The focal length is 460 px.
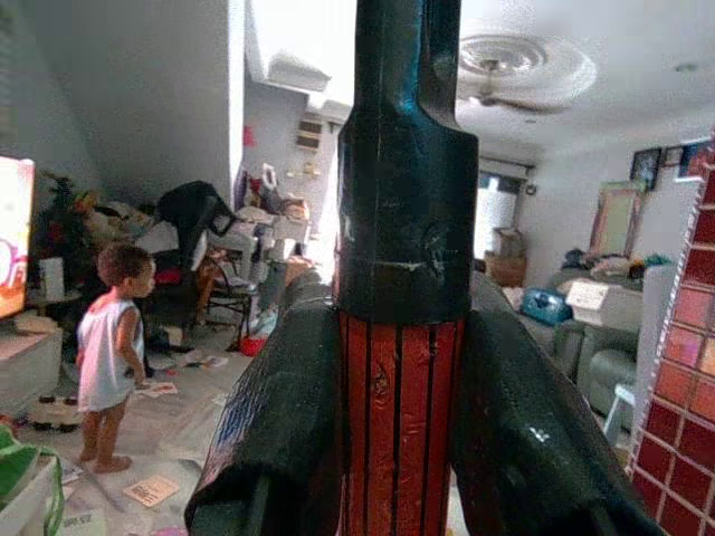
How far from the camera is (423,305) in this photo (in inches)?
2.72

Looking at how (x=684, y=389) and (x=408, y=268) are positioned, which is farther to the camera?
(x=684, y=389)

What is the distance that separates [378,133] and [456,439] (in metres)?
0.051

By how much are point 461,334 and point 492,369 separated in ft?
0.034

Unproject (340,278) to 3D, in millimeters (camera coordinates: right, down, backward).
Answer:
(-3, 2, -75)

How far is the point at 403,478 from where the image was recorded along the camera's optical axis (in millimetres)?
79

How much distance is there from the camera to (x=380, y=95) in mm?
65

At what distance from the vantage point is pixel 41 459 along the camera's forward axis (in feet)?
2.911

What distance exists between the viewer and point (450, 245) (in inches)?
2.68

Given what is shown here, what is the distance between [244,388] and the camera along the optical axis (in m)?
0.063

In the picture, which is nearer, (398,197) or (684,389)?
(398,197)

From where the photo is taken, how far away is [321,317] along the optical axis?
7.5 centimetres

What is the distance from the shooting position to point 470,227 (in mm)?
71

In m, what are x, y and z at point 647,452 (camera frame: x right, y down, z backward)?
(0.353, 0.226, -0.558)

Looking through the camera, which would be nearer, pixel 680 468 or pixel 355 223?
pixel 355 223

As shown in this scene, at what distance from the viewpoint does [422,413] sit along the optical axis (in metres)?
0.075

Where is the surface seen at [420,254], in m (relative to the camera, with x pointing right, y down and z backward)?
(0.009, -0.002, -0.067)

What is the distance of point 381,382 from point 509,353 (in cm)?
2.1

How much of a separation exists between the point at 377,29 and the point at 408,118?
0.55 inches
